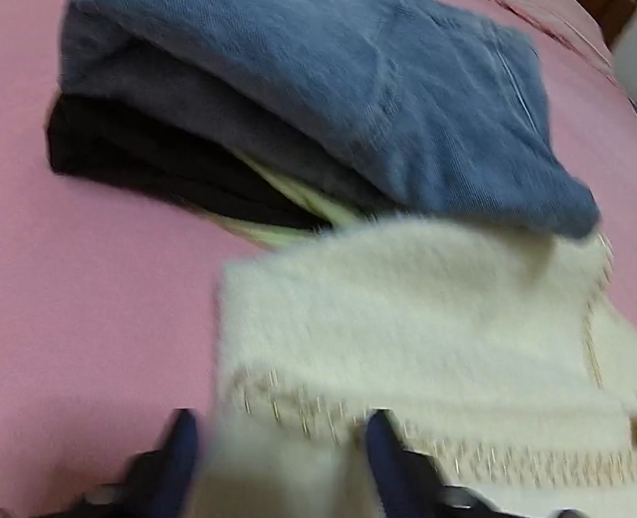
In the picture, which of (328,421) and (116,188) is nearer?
(328,421)

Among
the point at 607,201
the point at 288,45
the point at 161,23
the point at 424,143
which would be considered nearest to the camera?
the point at 161,23

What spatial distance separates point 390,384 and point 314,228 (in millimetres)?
83

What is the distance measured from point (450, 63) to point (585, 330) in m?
0.21

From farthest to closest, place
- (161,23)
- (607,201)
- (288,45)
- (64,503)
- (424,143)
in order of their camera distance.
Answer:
(607,201)
(424,143)
(288,45)
(161,23)
(64,503)

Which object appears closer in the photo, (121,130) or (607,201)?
(121,130)

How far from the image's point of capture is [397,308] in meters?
0.19

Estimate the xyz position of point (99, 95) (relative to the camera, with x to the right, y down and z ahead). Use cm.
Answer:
(-10.1, -8.2, 16.0)

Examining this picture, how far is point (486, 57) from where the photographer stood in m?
0.25

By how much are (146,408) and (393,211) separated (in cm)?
14.3

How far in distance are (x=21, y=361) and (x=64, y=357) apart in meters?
0.02

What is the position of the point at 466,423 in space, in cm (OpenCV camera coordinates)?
(7.0, 7.3, 16.6)

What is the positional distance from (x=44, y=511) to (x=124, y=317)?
91 millimetres

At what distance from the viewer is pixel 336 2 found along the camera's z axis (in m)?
0.22

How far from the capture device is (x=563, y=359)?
22.4cm

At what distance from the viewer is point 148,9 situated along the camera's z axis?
0.424 feet

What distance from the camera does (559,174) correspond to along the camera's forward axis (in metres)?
0.18

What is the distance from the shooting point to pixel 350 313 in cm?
17.6

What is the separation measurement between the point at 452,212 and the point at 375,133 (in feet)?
0.18

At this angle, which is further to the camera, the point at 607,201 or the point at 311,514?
the point at 607,201

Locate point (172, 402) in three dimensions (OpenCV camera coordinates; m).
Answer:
(-0.058, 0.057, 0.146)

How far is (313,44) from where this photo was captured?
0.17 m

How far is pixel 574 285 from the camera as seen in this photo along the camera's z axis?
238mm
